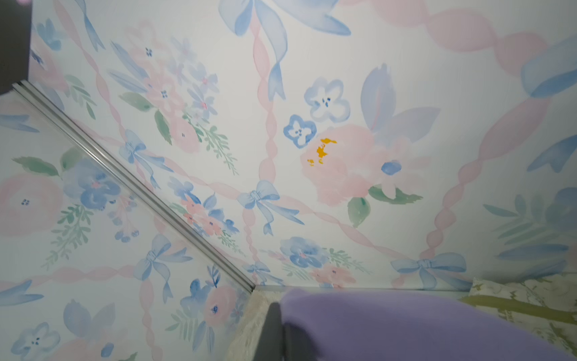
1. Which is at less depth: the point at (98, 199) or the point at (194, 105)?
point at (194, 105)
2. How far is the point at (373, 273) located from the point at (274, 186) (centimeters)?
33.8
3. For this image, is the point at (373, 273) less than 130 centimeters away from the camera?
Yes
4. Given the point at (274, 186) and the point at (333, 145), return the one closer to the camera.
point at (333, 145)
